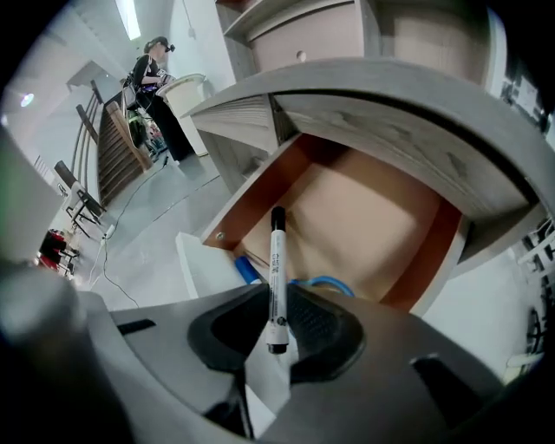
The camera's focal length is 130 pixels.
Q1. How much distance separates the camera from the blue pen at (246, 267)?
A1. Around 147 mm

Q2. the depth at the surface at (300, 254)?
A2. Around 136 mm

Q3. Depth to the black cap at (277, 218), please.
A3. Around 136 mm

Q4. camera to the surface at (321, 153) distance pls
A4. Around 151 mm

Q5. What's the camera depth reading for the surface at (177, 229)?
A5. Around 743 mm

Q6. Estimate the extra distance from the camera to the surface at (265, 214) compared with the surface at (293, 156).
A6. Around 31 mm

